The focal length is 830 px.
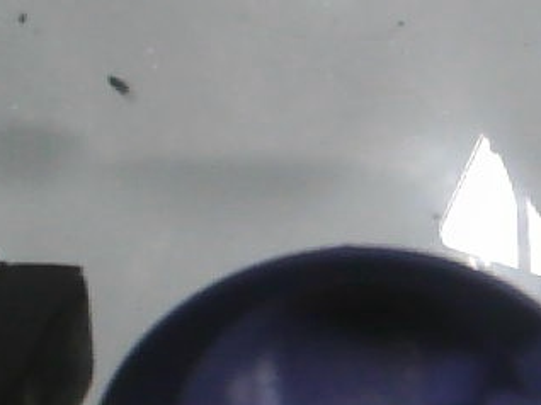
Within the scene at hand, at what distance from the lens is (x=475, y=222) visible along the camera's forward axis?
151 millimetres

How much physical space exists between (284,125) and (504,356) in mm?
63

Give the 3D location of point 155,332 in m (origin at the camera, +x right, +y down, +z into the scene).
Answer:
(-0.012, 0.014, 0.094)

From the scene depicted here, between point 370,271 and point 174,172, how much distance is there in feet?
0.219

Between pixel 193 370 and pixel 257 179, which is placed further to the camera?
pixel 257 179

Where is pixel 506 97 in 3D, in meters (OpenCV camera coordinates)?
(0.041, -0.018, 0.140)

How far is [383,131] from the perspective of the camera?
0.473 ft

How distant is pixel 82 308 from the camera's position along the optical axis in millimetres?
105

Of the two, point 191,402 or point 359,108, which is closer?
point 191,402

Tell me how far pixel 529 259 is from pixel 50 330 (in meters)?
0.093

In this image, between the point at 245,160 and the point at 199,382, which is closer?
the point at 199,382

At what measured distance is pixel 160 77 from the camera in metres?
0.142

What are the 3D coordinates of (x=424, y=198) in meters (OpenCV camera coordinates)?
(0.028, -0.001, 0.149)

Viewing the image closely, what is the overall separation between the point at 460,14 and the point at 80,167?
0.070 metres

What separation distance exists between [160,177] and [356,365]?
0.061 metres

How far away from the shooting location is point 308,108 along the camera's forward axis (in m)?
0.143

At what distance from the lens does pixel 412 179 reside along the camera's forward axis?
14.8 centimetres

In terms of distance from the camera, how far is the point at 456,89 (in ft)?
0.459

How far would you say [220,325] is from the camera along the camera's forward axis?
0.095 meters

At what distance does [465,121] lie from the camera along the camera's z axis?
5.61 inches
